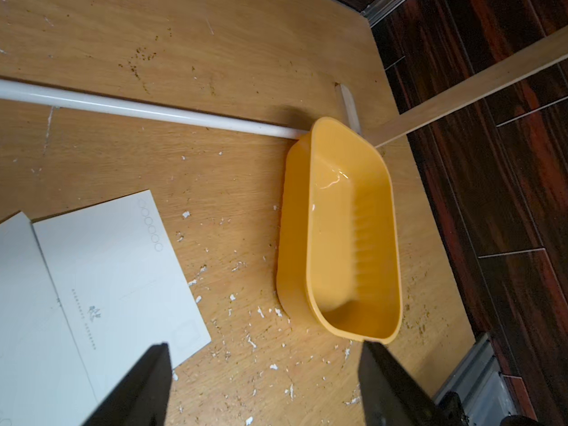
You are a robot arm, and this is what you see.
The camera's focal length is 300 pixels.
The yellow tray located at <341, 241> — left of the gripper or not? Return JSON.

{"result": false}

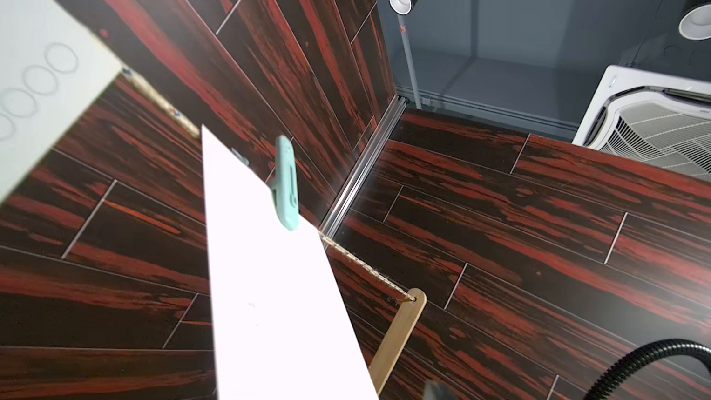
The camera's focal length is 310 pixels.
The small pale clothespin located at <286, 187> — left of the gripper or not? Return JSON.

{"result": true}

